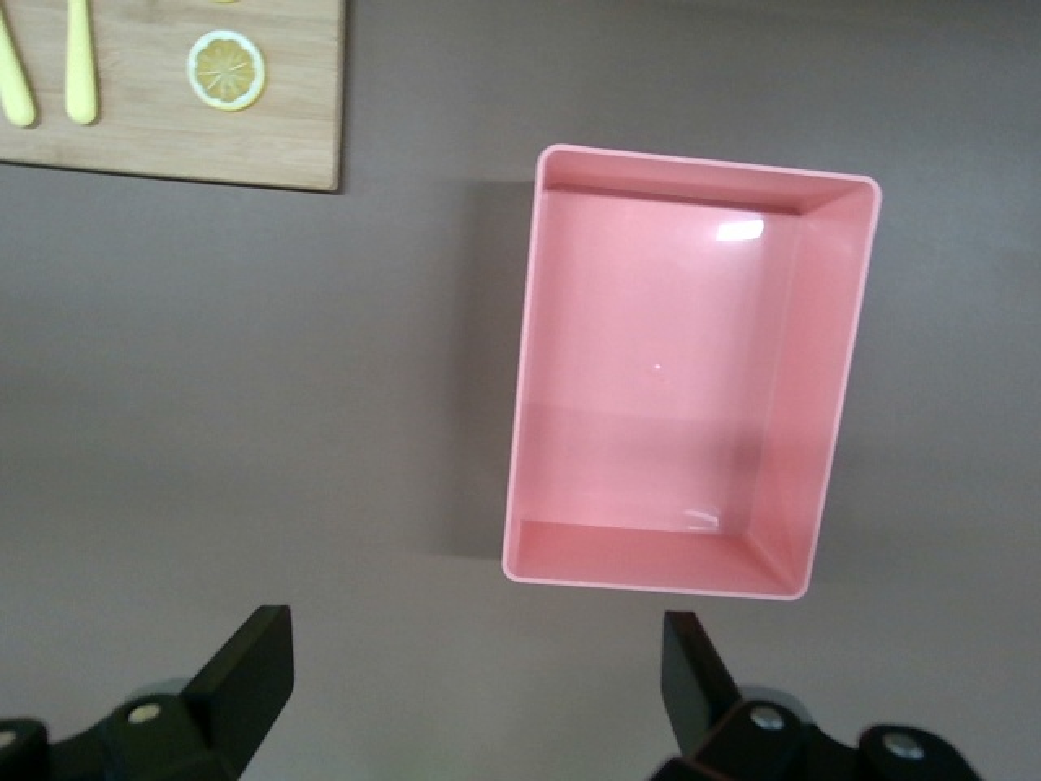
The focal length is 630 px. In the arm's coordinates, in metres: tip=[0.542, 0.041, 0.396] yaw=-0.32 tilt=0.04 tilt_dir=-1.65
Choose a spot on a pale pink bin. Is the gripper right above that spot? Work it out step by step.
Pale pink bin: at (692, 308)
Where the gripper would land: (503, 389)
Gap right in the image ≈ 0.166 m
Gap up in the image ≈ 0.069 m
Image right, in the arm's axes = (cos(yaw), sin(yaw)) = (cos(-0.32), sin(-0.32)) = (0.949, -0.315)
Image up, in the arm's axes = (-sin(yaw), cos(yaw)) = (0.315, 0.949)
Move = gap right · image right + gap up · image up = 0.166 · (0.949, -0.315) + 0.069 · (0.315, 0.949) = (0.179, 0.013) m
Goal = tip + move = (0.542, 0.041) + (0.179, 0.013) = (0.721, 0.054) m
Length of the move = √(0.179² + 0.013²) = 0.179 m
Lined up (within 0.02 m)? 0.179 ≥ 0.02, so no
